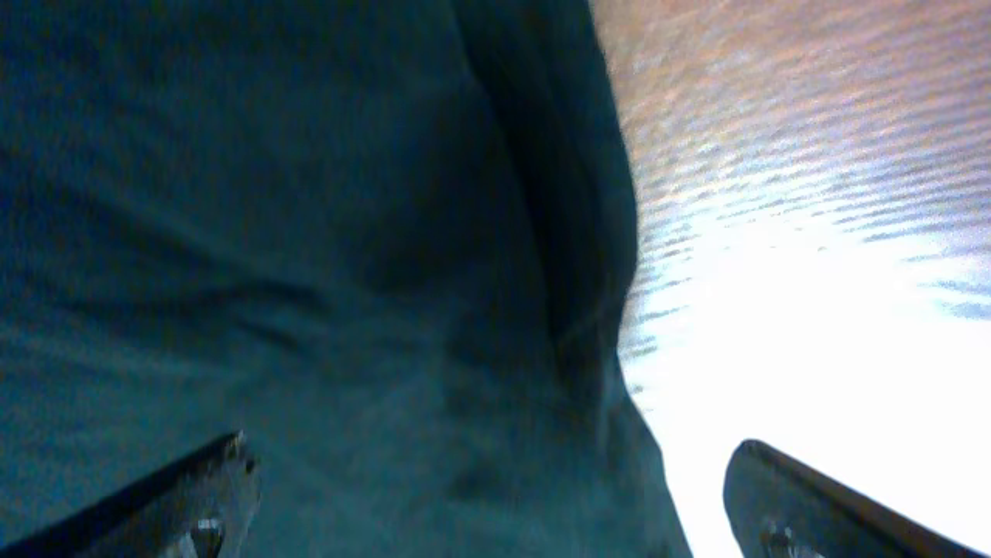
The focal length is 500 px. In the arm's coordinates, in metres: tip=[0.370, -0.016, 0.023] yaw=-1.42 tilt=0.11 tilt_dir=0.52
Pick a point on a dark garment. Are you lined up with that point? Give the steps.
Dark garment: at (318, 239)
Spot straight below the gripper: (496, 371)
Error right in the image ~ -0.043 m
Error up in the image ~ 0.033 m
Image right, in the arm's axes = (cos(yaw), sin(yaw)) = (cos(-1.42), sin(-1.42)) = (0.150, -0.989)
Image up, in the arm's axes = (-sin(yaw), cos(yaw)) = (0.989, 0.150)
Move = error right * image right + error up * image up = -0.043 * (0.150, -0.989) + 0.033 * (0.989, 0.150) = (0.026, 0.047) m
Goal = tip + move = (0.370, -0.016) + (0.026, 0.047) = (0.396, 0.031) m
Length of the move = sqrt(0.026**2 + 0.047**2) = 0.054 m
Lined up (within 0.02 m)? 0.054 >= 0.02, so no
